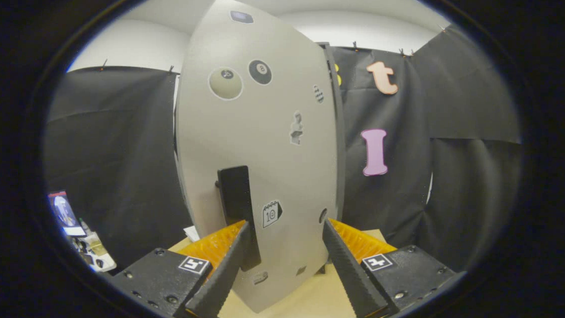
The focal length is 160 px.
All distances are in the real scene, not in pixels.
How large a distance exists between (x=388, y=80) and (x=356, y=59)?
26.3 centimetres

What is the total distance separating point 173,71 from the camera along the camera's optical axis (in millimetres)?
908

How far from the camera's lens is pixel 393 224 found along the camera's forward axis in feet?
2.753

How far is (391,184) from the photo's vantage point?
824mm

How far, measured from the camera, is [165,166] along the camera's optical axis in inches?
37.58

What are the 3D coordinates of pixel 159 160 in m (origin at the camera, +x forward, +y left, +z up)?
(0.915, 0.879, -0.009)

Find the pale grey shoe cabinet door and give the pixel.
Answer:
[260,126]

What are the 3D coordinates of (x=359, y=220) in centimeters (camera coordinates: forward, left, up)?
(91.2, -51.5, -47.0)

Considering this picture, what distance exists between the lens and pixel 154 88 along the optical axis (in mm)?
805

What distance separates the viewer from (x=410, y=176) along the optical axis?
776 mm

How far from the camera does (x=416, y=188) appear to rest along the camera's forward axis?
0.767m

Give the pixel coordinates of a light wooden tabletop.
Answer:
(305, 303)

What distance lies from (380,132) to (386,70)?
0.505 metres

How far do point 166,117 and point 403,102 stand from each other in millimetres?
1650

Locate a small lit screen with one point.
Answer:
[62, 209]

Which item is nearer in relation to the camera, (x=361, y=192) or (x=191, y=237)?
(x=191, y=237)

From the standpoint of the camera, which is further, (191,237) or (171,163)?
(171,163)

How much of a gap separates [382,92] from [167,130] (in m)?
1.509

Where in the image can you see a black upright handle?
(236,202)

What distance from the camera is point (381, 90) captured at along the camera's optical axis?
76.6 cm
